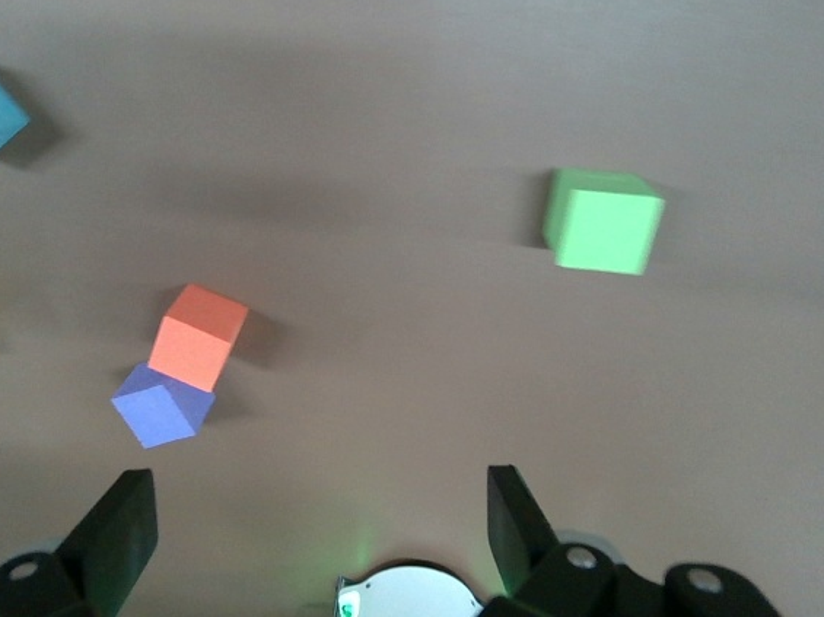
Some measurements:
Q: the orange block near column 203, row 321 how wide
Report lengths in m. Format: JSON
A: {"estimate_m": 0.062}
Q: Teleop here, how wide is the purple block near column 164, row 409 so I can set the jaws? Report lengths in m. Format: JSON
A: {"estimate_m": 0.083}
Q: Nearer to camera: the orange block near column 203, row 321, or the green block near column 601, row 216? Format: JSON
A: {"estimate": "green block"}
Q: For this image, determine the depth of the purple block near column 164, row 409. Report lengths in m. Format: JSON
A: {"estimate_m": 0.518}
Q: Between the orange block near column 203, row 321 and the green block near column 601, row 216, how far is it? Report lengths in m. Format: JSON
A: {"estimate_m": 0.331}
